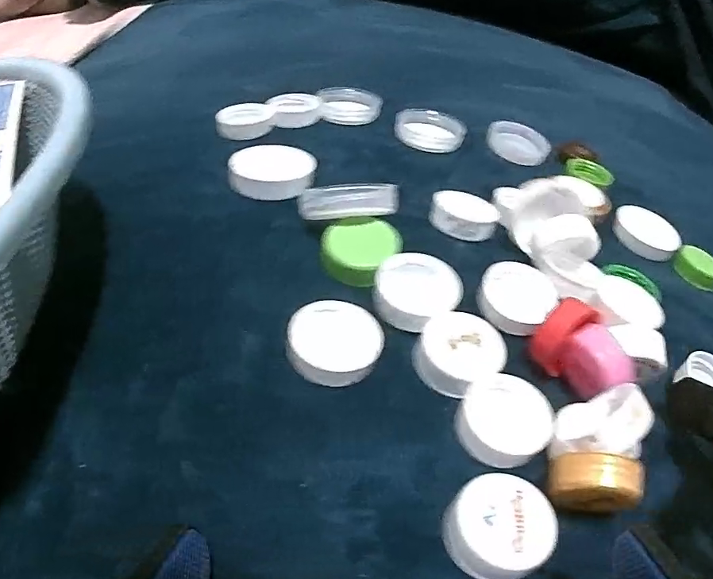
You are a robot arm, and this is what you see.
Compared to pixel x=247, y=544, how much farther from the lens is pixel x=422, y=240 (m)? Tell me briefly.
0.101 m more distance.
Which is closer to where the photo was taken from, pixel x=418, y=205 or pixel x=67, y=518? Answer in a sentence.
Pixel x=67, y=518 is the nearer one.
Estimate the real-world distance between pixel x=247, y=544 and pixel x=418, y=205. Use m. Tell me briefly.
Approximately 0.180 m.
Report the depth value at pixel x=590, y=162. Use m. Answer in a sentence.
I'd estimate 0.301 m.
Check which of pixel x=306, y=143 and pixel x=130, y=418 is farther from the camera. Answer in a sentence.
That's pixel x=306, y=143.
